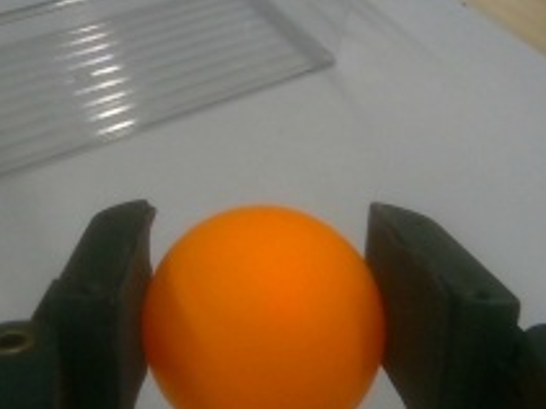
[request] I'd like to know which is nearer the camera: the spot at 376,37 or the orange ball located at 262,324.
[reply] The orange ball located at 262,324.
